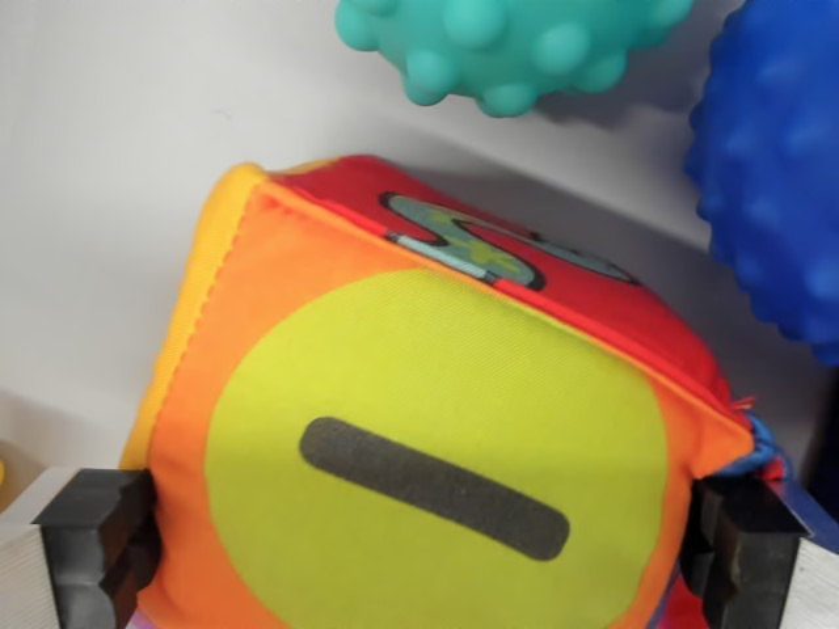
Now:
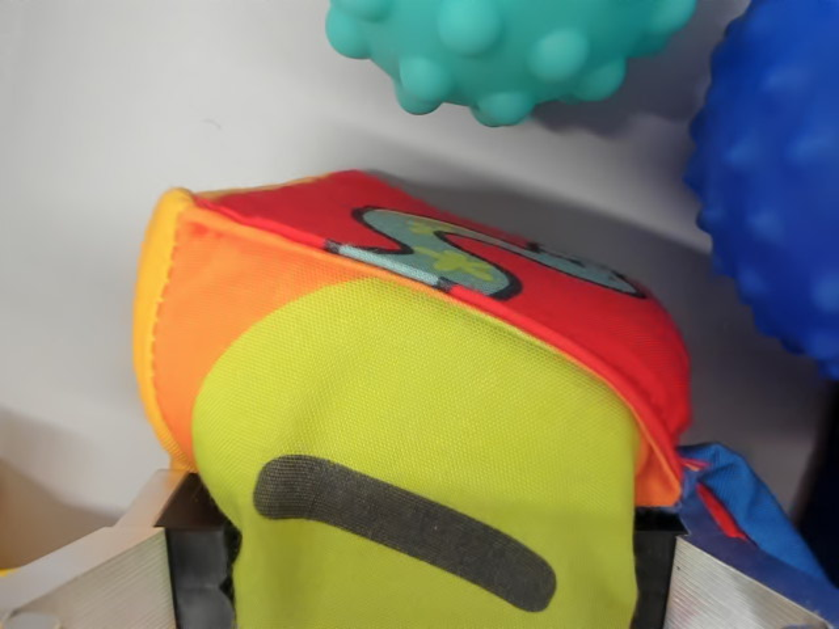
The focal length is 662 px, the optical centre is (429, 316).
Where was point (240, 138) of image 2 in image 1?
[246, 129]
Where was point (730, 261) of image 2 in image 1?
[728, 249]
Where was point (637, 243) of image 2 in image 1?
[637, 232]
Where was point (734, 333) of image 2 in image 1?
[732, 320]
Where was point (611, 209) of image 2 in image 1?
[611, 198]
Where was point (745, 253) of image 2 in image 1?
[743, 241]
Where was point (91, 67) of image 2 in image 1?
[99, 60]
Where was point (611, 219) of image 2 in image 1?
[611, 209]
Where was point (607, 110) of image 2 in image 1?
[608, 101]
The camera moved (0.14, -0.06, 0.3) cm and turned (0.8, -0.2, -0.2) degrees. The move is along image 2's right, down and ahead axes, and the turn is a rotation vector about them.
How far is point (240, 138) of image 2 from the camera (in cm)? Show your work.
In image 1: (246, 129)
Lens distortion: small
Corrected for the turn = (246, 129) rotated by (-0.8, 0.2, 0.2) degrees = (250, 138)
Parallax in x = 250 − 240 = 10 px
Pixels from centre = 250 − 429 = -179 px
Depth = (focal length × move right − pixels from centre × move ahead) ÷ parallax = (662 × 0.14 − (-179) × 0.3) ÷ 10 = (92.68 − (-53.7)) ÷ 10 = 146.38 ÷ 10 = 14.6 cm
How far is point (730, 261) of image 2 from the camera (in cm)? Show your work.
In image 1: (728, 249)
Lens distortion: small
Corrected for the turn = (728, 249) rotated by (-0.8, 0.2, 0.2) degrees = (731, 259)
Parallax in y = 259 − 261 = -2 px, too small to triangulate
Estimated depth ≈ 11.2 cm
